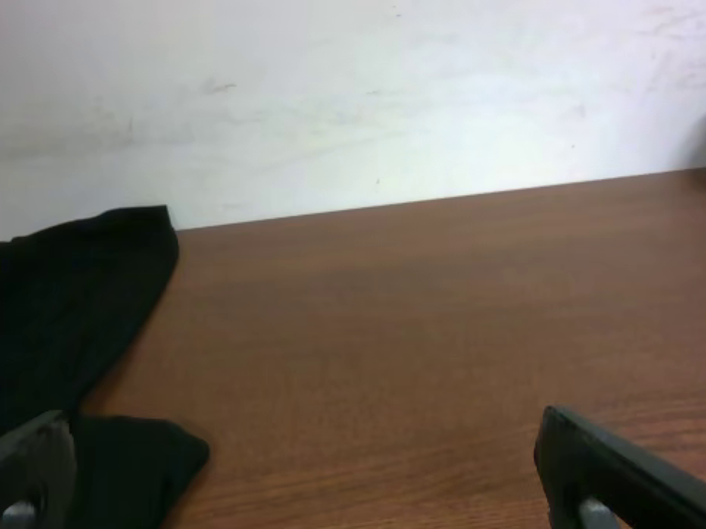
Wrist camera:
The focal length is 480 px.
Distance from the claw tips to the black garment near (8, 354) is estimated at 15 in.
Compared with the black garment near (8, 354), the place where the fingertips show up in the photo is lower.
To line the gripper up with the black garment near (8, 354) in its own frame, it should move 10 in to the left and 7 in down.
